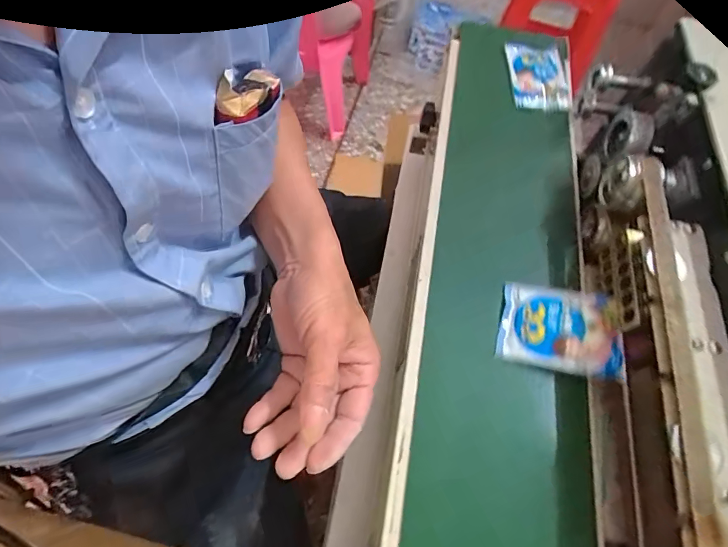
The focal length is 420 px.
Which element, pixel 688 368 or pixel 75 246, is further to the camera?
pixel 688 368

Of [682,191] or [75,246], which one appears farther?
[682,191]

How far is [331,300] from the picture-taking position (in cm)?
29.2

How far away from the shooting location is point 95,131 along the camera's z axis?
175mm

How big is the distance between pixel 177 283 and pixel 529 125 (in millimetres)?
464

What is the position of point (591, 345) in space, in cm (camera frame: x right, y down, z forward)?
(18.7, 5.9, 34.2)

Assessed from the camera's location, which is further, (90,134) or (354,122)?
(354,122)

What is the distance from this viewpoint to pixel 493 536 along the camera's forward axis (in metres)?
0.361

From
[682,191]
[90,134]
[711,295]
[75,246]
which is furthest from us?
[682,191]

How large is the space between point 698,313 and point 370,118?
60.23 inches

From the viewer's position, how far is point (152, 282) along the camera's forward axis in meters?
0.255

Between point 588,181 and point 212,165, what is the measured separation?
0.379 meters

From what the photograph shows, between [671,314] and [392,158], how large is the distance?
0.872 metres

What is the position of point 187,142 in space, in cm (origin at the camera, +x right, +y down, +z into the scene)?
(-9.9, -7.3, 23.2)

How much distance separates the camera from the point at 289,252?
1.091 feet

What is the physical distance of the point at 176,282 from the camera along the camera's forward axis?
0.882 feet

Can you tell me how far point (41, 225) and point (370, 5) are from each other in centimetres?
130.5

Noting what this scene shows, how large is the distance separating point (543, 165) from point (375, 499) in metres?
0.400

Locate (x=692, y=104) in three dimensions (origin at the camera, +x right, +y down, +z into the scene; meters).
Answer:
(0.296, -0.151, 0.375)

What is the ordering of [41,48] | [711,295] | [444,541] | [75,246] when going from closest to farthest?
[41,48]
[75,246]
[711,295]
[444,541]

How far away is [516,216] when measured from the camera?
474 mm

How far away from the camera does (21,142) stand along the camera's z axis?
0.506 ft

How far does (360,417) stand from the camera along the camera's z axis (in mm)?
296
